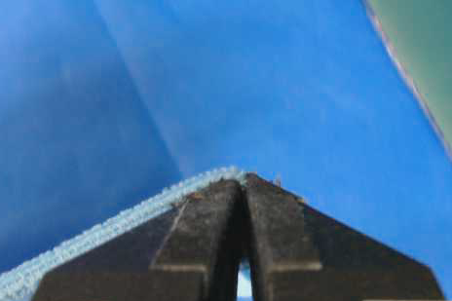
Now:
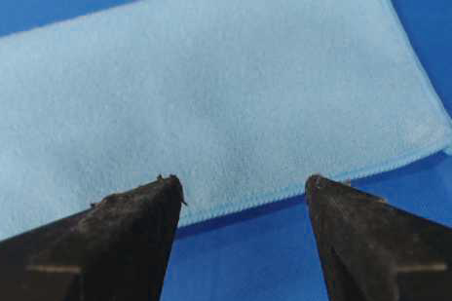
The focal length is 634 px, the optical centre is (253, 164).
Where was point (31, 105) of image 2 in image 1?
out of view
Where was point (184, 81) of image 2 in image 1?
out of view
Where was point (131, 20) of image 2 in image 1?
out of view
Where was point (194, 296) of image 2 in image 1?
out of view
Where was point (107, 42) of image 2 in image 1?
out of view
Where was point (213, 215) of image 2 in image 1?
out of view
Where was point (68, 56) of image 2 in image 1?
out of view
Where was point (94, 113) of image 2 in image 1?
out of view
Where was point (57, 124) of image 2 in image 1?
out of view
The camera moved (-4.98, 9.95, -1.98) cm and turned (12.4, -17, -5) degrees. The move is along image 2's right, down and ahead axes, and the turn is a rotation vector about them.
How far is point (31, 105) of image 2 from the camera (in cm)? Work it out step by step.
Match in image 1: out of view, so can't triangulate
Depth by eye ≈ 34.8 cm
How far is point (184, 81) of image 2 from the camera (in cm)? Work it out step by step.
Match in image 1: out of view, so can't triangulate
Depth by eye ≈ 35.0 cm
